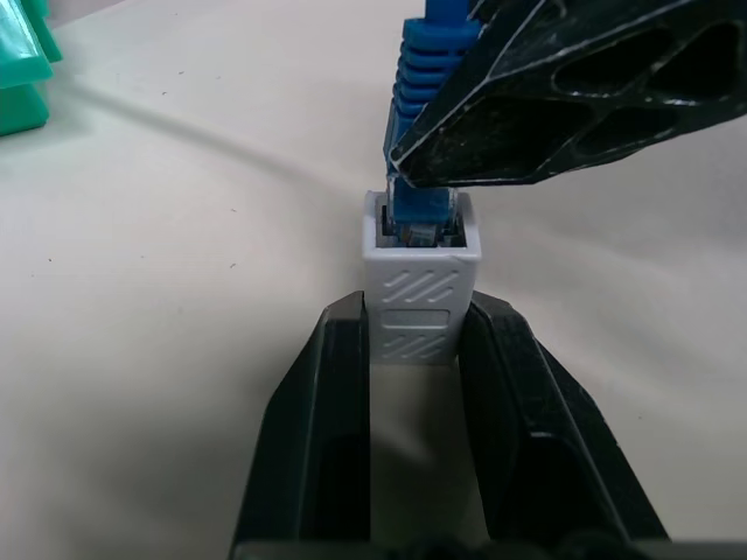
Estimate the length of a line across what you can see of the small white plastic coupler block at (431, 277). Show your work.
Actual span ≈ 1.9 cm
Opposite edges: (365, 277), (474, 277)
Span in pixels = 474 - 365 = 109 px
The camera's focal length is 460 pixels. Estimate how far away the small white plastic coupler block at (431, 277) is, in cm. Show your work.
Distance = focal length * actual span / span in pixels = 460 * 1.9 / 109 = 8.0 cm
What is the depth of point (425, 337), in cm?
9.1
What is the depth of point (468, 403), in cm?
8.6
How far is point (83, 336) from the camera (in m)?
0.103
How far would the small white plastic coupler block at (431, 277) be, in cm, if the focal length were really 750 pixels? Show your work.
Distance = focal length * actual span / span in pixels = 750 * 1.9 / 109 = 13.1 cm
